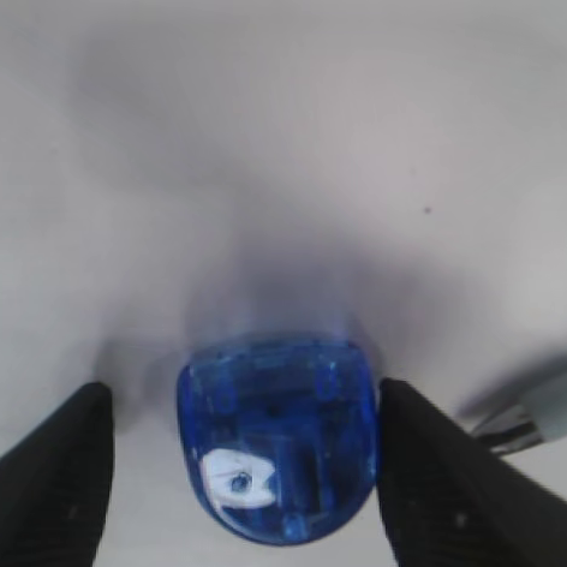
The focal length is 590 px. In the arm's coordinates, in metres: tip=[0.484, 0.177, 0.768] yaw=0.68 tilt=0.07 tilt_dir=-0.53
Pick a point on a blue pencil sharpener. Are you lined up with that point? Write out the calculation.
Blue pencil sharpener: at (278, 437)
Going straight down, the gripper lands at: (245, 424)
Gap right in the image ≈ 0.006 m
Gap up in the image ≈ 0.007 m (measured in the arm's xy plane; from this camera angle, the point appears below the landing spot)
Image right, in the arm's axes = (cos(yaw), sin(yaw)) = (cos(0.68), sin(0.68)) = (0.778, 0.629)
Image up, in the arm's axes = (-sin(yaw), cos(yaw)) = (-0.629, 0.778)
Move = gap right × image right + gap up × image up = 0.006 × (0.778, 0.629) + 0.007 × (-0.629, 0.778) = (0.000, 0.009) m
Goal = tip + move = (0.484, 0.177) + (0.000, 0.009) = (0.484, 0.186) m
Length of the move = √(0.000² + 0.009²) = 0.009 m
Lined up (within 0.02 m)? 0.009 < 0.02, so yes
